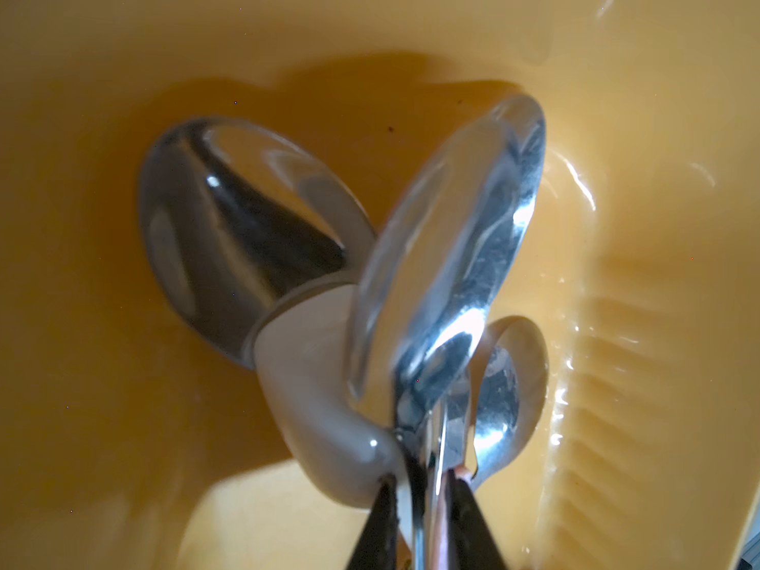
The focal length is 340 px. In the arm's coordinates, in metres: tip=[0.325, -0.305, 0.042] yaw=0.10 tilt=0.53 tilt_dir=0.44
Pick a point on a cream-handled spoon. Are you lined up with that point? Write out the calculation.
Cream-handled spoon: pixel (229, 234)
Going straight down, the gripper lands at: (421, 495)
Offset right in the picture ≈ -0.037 m
Offset up in the picture ≈ 0.068 m
Picture right, in the arm's axes = (cos(yaw), sin(yaw)) = (cos(0.10), sin(0.10)) = (0.995, 0.100)
Picture up, in the arm's axes = (-sin(yaw), cos(yaw)) = (-0.100, 0.995)
Move = offset right * picture right + offset up * picture up = -0.037 * (0.995, 0.100) + 0.068 * (-0.100, 0.995) = (-0.044, 0.064) m
New position = tip + move = (0.325, -0.305) + (-0.044, 0.064) = (0.281, -0.241) m
Length of the move = sqrt((-0.044)^2 + 0.064^2) = 0.078 m
Lined up (within 0.02 m)? 0.078 >= 0.02, so no
